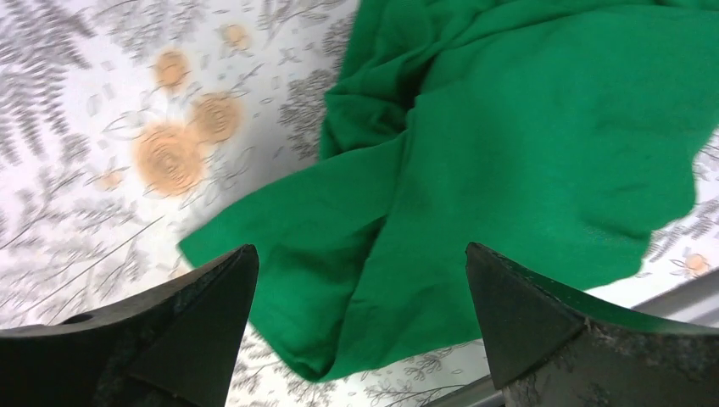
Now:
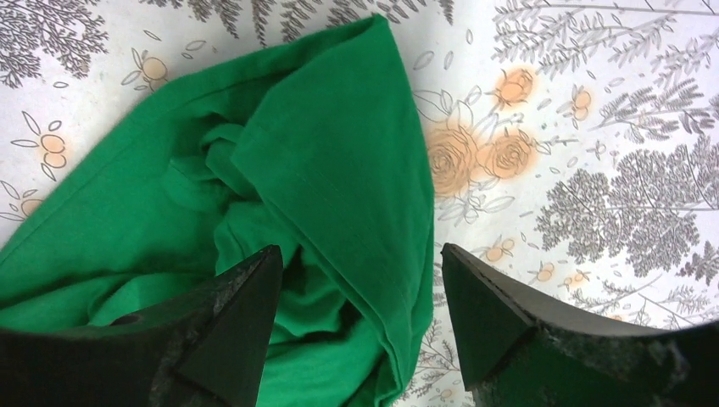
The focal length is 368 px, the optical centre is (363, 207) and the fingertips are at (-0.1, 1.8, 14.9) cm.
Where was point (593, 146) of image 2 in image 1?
[282, 56]
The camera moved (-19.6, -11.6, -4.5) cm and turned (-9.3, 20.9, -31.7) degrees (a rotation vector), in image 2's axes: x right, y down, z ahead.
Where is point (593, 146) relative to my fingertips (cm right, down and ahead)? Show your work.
Same point in image 1: (282, 56)
Lens distortion: small
Without the rotation = (282, 56) rotated by (9.3, -20.9, 31.7) degrees = (252, -107)
Shift in x = 252 − 593 = -341 px
Pixels from centre = 252 − 363 = -111 px
Depth = (focal length × move right − pixels from centre × move ahead) ÷ shift = (368 × (-19.6) − (-111) × (-4.5)) ÷ (-341) = (-7212.8 − 499.5) ÷ (-341) = -7712.3 ÷ (-341) = 22.6 cm
Right of the camera ≈ 14.4 cm
Down from the camera ≈ -3.8 cm
From the fingertips = (right, down, depth) − fingertips = (14.4, -3.8, 22.6) − (-0.1, 1.8, 14.9) = (14.5, -5.6, 7.7) cm
Would the fingertips close on that exact spot? no
